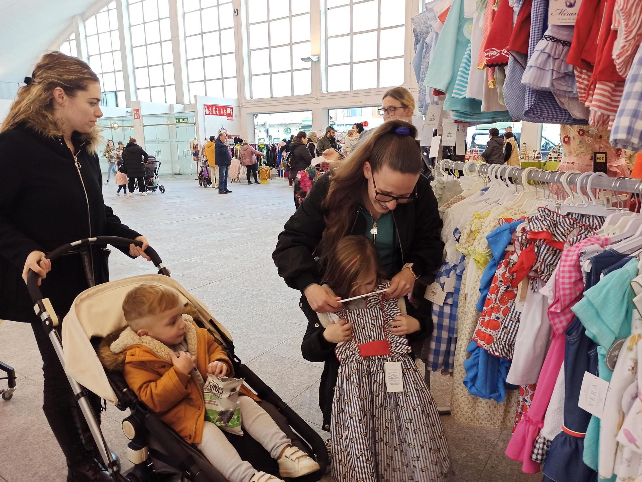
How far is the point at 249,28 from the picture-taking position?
1791 cm

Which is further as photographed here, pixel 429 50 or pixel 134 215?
pixel 134 215

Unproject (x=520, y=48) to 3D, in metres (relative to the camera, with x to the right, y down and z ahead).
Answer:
(0.69, -0.67, 1.58)

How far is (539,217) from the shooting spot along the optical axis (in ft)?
4.56

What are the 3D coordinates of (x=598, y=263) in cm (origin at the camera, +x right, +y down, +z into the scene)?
(71, 6, 117)

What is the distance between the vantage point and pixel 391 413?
1606 millimetres

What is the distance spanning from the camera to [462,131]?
8.17ft

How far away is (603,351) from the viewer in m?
1.15

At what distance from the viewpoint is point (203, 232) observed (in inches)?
262

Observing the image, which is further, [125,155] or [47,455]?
[125,155]

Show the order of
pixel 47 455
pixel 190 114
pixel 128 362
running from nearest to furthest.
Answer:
pixel 128 362
pixel 47 455
pixel 190 114

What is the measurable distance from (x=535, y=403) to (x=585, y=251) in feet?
1.67

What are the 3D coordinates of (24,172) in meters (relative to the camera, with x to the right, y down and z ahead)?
(-1.03, -0.24, 1.58)

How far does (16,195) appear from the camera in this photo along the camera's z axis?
1.59 metres

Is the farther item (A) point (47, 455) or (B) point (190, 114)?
(B) point (190, 114)

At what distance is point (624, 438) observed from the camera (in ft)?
3.57

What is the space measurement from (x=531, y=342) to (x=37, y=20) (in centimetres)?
2467

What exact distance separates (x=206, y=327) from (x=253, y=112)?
17.5 metres

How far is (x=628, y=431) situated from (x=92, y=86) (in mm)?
1947

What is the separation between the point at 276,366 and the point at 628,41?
2303 millimetres

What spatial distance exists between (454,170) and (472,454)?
142 centimetres

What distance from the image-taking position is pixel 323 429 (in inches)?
78.8

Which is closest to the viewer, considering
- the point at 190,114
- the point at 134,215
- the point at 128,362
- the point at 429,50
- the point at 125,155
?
the point at 128,362
